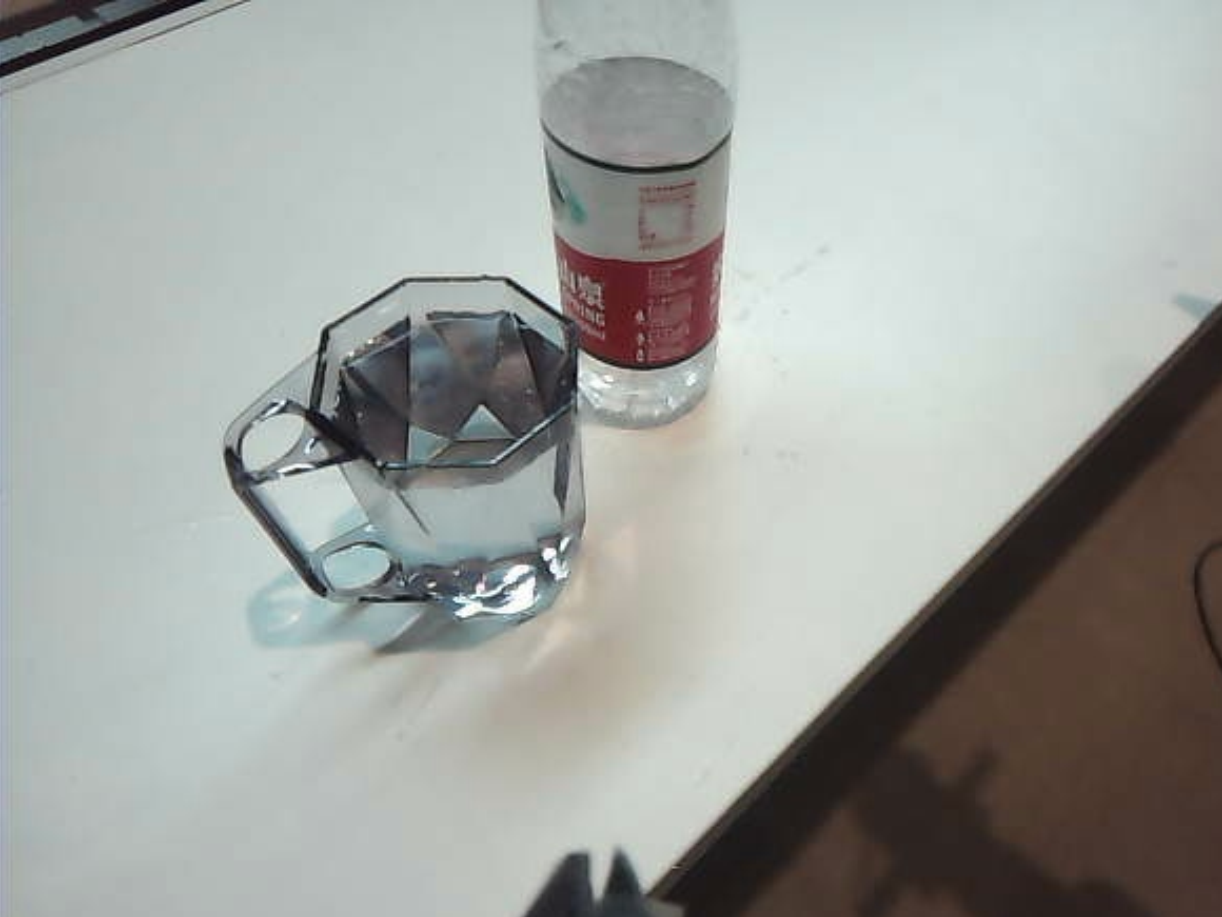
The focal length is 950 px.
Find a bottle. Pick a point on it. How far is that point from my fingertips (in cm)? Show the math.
Where the fingertips would meet: pixel (596, 892), depth ≈ 9.5 cm
Bottle: pixel (637, 74), depth ≈ 28.6 cm
Forward = object depth - fingertip depth = 28.6 - 9.5 = 19.1 cm
Right of the fingertips ≈ -0.6 cm
Down from the fingertips ≈ -16.7 cm
Distance = √(forward² + right² + down²) = √(19.1² + (-0.6)² + (-16.7)²) = 25.4 cm
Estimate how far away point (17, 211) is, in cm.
46.7
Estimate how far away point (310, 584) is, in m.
0.322
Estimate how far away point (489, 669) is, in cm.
33.9
